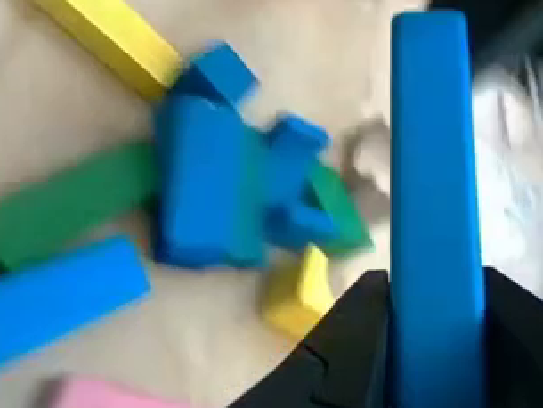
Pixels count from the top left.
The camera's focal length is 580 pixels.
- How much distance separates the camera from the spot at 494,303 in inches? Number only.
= 3.3
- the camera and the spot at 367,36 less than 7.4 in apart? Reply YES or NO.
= NO
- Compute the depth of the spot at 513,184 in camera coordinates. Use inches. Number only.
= 19.8
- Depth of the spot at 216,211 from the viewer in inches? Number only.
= 9.9
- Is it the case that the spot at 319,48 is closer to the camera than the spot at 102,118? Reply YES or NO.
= NO
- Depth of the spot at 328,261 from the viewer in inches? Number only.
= 12.4
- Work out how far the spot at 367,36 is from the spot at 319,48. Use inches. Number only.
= 2.7
